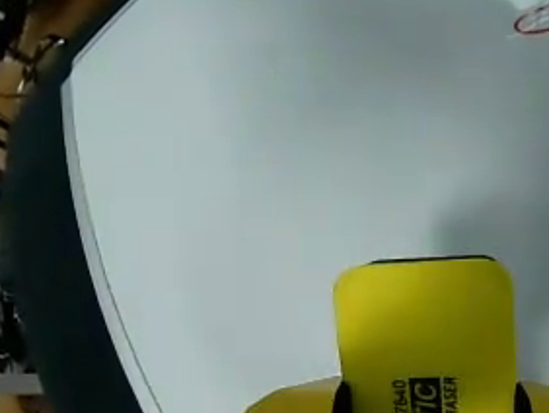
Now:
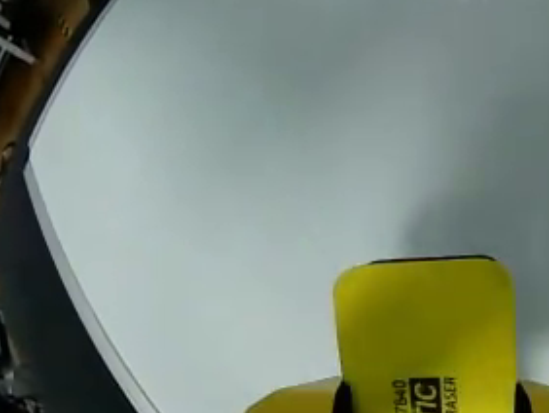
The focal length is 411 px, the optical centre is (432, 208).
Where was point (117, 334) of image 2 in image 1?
[113, 266]
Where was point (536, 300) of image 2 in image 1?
hidden
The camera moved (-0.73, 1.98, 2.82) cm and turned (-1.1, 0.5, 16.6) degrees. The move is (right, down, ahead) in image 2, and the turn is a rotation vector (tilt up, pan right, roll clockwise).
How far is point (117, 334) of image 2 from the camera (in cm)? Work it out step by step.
In image 1: (113, 266)
Lens distortion: too large to triangulate
Depth by eye ≈ 19.4 cm
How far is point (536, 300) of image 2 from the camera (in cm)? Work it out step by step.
In image 1: hidden, so can't triangulate
Depth by eye ≈ 15.9 cm
